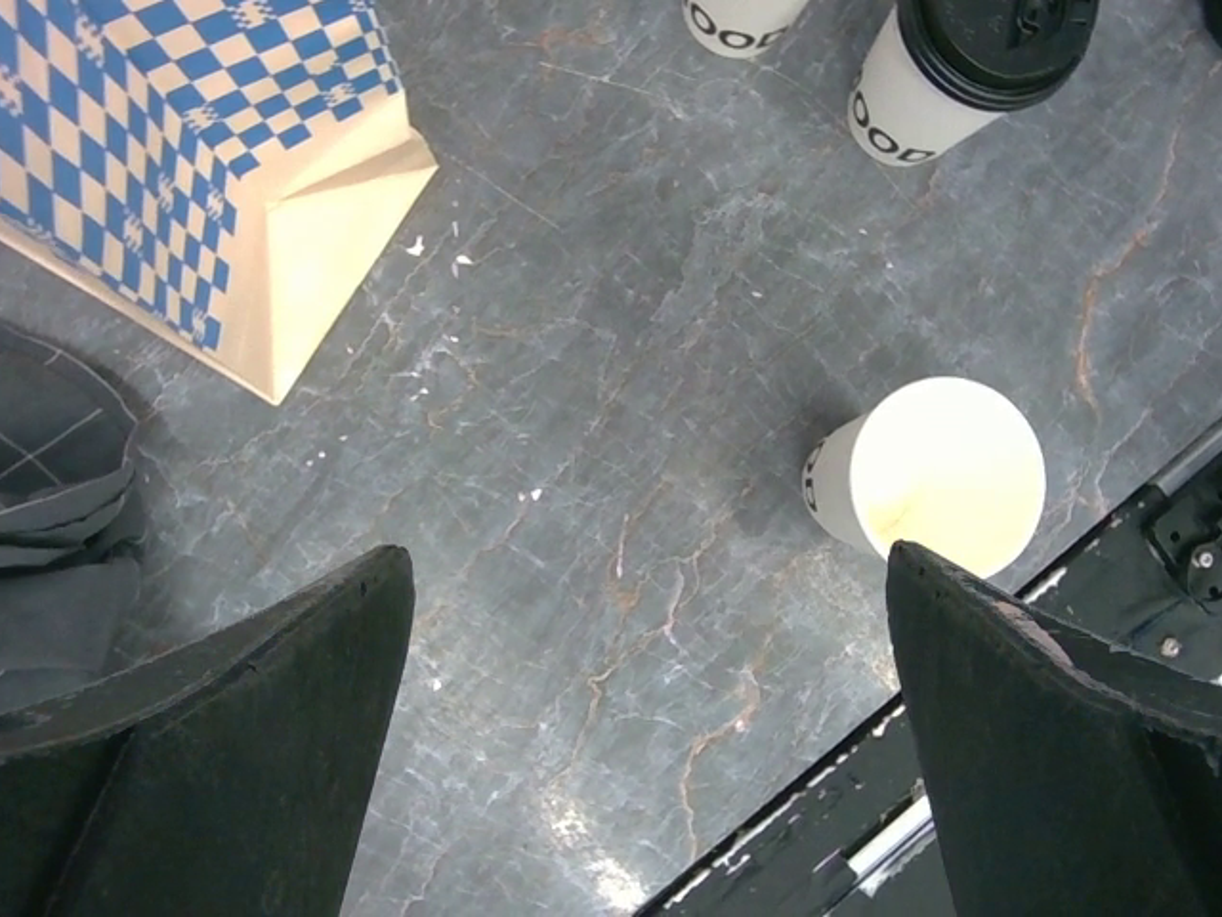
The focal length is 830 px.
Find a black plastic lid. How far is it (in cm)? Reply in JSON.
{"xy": [995, 48], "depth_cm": 35.3}
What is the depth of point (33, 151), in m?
0.198
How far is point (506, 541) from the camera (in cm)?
43.3
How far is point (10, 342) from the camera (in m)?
0.394
